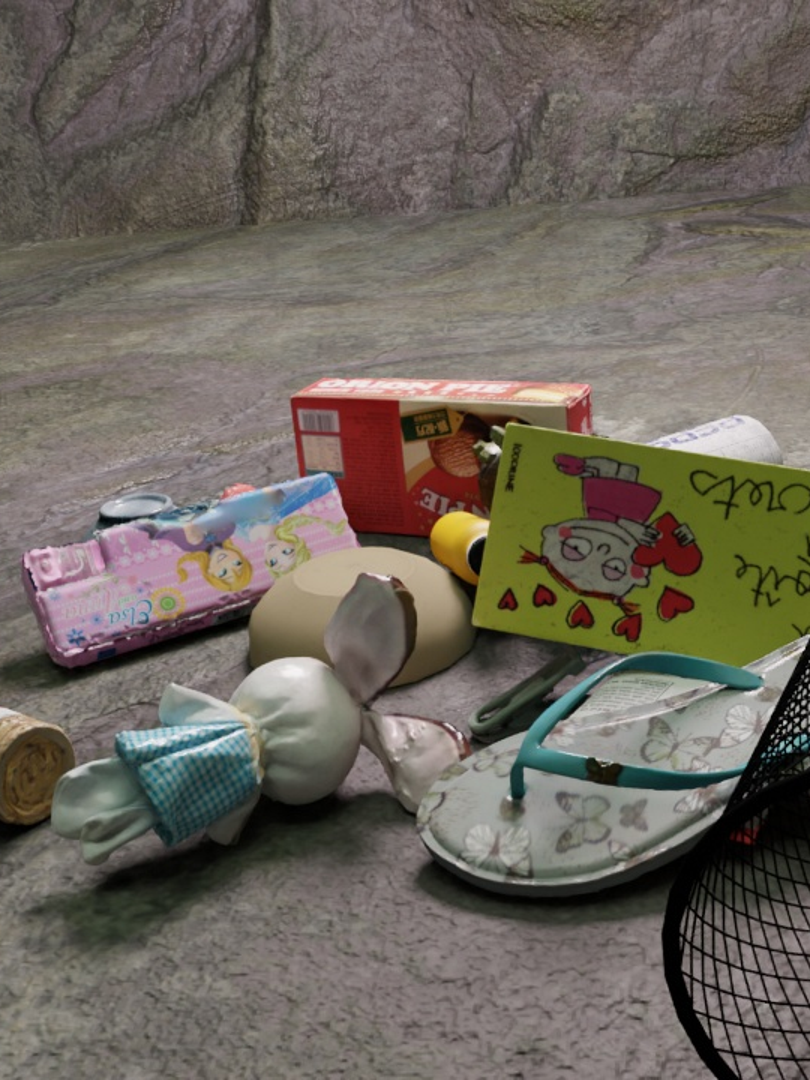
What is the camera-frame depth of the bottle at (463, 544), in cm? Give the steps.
Edges: (469, 512), (469, 586)
Real size parallel to the image plane ≈ 5.0 cm
Apparent size = 586 - 512 = 74 px
Focal length ≈ 1380 px
Distance = focal length · real size / apparent size = 1380 · 5.0 / 74 = 93.2 cm
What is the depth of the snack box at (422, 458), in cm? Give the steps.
Edges: (292, 425), (592, 433)
Real size parallel to the image plane ≈ 23.4 cm
Apparent size = √((592 - 292)² + (433 - 425)²) = 300 px
Distance = focal length · real size / apparent size = 1380 · 23.4 / 300 = 107.6 cm
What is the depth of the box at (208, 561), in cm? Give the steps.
Edges: (34, 615), (350, 524)
Real size parallel to the image plane ≈ 22.8 cm
Apparent size = √((350 - 34)² + (615 - 524)²) = 329 px
Distance = focal length · real size / apparent size = 1380 · 22.8 / 329 = 95.6 cm
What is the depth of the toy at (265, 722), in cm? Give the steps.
Edges: (53, 831), (416, 621)
Real size parallel to the image plane ≈ 21.8 cm
Apparent size = √((416 - 53)² + (831 - 621)²) = 419 px
Distance = focal length · real size / apparent size = 1380 · 21.8 / 419 = 71.8 cm
